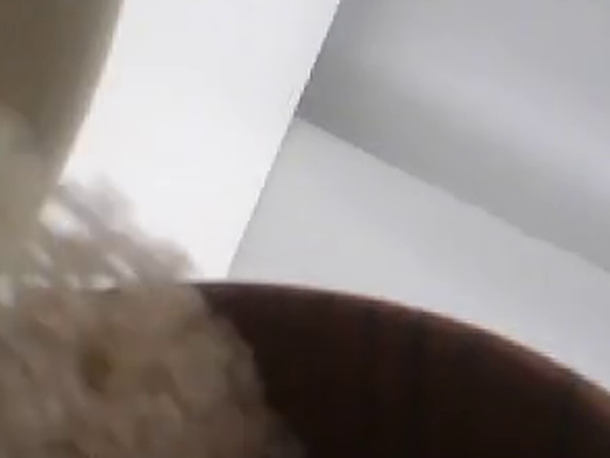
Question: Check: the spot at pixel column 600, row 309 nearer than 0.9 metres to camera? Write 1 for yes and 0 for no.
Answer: 1

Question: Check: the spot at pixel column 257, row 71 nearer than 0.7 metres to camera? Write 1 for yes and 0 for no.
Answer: 1

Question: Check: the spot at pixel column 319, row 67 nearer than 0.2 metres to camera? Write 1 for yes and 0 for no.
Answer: 0

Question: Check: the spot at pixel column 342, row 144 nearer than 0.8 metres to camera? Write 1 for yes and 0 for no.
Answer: 1

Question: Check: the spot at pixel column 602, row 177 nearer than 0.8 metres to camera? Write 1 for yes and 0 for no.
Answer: 1

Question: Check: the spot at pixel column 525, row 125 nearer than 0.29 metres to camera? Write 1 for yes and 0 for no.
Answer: 0

